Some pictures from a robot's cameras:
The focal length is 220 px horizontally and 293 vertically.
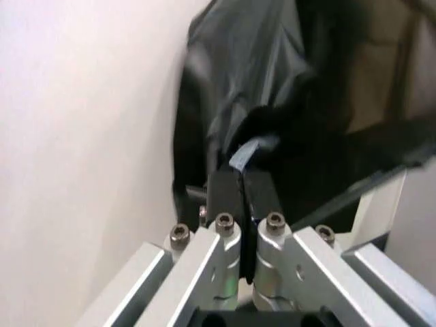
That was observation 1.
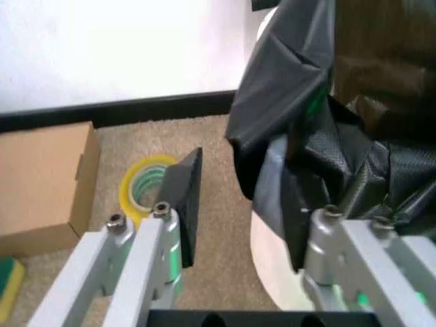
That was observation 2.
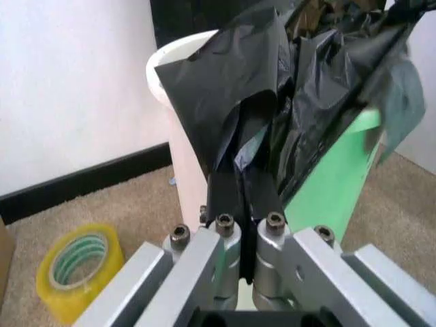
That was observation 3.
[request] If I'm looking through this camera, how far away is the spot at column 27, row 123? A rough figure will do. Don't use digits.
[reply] Forty-two centimetres
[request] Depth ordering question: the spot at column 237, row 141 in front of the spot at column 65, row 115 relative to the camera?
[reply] Yes
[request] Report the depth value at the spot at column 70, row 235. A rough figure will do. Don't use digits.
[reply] Thirty-nine centimetres
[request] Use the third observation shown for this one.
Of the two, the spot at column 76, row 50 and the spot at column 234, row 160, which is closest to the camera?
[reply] The spot at column 234, row 160
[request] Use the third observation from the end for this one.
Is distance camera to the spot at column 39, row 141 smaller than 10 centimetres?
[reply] No
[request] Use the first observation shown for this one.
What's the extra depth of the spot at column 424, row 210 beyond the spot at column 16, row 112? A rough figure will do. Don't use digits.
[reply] Thirty centimetres
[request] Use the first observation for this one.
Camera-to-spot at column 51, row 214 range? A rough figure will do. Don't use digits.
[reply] Thirty centimetres
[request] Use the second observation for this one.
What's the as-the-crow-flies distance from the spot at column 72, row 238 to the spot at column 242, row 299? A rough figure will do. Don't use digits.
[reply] Twenty-nine centimetres
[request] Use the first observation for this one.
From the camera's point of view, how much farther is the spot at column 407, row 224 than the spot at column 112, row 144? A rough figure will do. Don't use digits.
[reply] Thirty centimetres
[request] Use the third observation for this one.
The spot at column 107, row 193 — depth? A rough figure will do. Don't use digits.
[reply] Fifty-two centimetres
